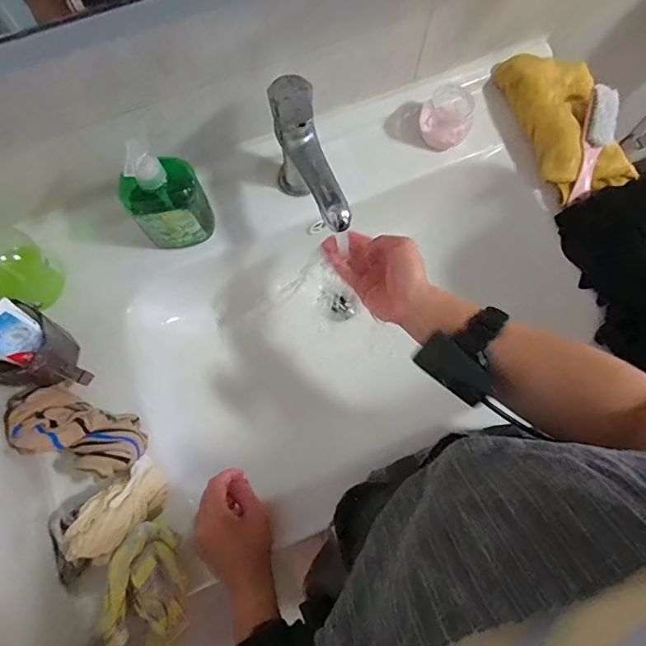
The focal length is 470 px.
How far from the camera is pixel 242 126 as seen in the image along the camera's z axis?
59.1 cm

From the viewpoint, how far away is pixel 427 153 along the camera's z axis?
0.64 m

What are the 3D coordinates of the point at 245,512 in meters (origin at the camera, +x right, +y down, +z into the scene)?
(-0.079, 0.195, 0.485)

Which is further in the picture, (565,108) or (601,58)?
(601,58)

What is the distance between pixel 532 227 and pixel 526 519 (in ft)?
1.52

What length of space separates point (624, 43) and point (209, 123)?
3.032 feet

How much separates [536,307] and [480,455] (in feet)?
1.19

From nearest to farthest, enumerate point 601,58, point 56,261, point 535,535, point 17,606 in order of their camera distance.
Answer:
point 535,535
point 17,606
point 56,261
point 601,58

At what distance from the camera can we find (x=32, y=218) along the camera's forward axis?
21.95 inches

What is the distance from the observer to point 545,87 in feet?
2.02

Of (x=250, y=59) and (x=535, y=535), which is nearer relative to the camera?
(x=535, y=535)

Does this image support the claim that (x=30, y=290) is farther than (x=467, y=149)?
No

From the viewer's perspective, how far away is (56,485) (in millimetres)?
523

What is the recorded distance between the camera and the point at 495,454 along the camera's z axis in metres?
0.30

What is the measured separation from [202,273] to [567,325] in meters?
0.48

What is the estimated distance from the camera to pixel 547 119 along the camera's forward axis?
0.62 m

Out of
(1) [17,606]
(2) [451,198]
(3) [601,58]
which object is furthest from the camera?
(3) [601,58]

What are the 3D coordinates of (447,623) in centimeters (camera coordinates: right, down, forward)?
(5.5, 13.2, 20.7)

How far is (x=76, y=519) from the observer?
47.3 cm

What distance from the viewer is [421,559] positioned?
9.57 inches

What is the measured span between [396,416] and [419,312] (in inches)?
10.01

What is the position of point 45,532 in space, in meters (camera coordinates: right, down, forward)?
(-0.283, 0.214, 0.481)

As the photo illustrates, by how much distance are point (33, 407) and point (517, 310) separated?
580mm
